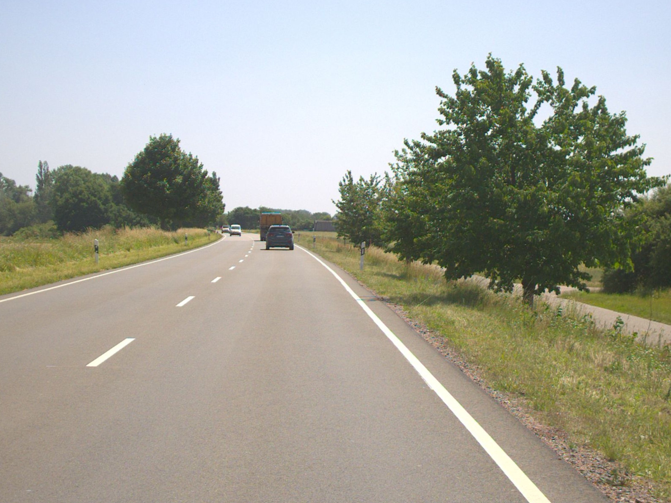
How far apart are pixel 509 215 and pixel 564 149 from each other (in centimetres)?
187

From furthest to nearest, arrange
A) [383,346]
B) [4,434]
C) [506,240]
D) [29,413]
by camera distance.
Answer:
1. [506,240]
2. [383,346]
3. [29,413]
4. [4,434]

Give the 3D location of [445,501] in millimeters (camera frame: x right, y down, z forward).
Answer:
(622, 1402, 8192)

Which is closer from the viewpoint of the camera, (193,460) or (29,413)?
(193,460)

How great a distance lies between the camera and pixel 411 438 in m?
10.6

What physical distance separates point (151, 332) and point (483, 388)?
303 inches

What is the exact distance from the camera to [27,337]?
1895 centimetres

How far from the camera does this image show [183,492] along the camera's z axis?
27.4 ft

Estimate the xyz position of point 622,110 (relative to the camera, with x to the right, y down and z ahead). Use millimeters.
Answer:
(6613, -3232, 33554)

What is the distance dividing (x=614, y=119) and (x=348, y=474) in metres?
24.6

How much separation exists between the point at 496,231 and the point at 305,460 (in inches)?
934

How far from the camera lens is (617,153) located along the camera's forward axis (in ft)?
103

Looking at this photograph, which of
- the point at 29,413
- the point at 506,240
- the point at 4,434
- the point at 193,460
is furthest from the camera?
the point at 506,240

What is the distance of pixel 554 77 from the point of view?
3283 centimetres

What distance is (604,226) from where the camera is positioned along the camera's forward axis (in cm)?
3101

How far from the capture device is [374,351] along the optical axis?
1760 centimetres

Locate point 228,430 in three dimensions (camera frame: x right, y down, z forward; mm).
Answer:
(-806, 1339, 10939)

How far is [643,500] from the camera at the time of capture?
8.35 metres

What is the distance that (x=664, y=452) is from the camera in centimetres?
1065

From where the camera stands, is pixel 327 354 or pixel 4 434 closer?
pixel 4 434

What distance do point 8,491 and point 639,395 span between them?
821cm

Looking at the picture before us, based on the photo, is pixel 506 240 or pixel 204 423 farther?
pixel 506 240

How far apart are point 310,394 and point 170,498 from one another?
16.4ft
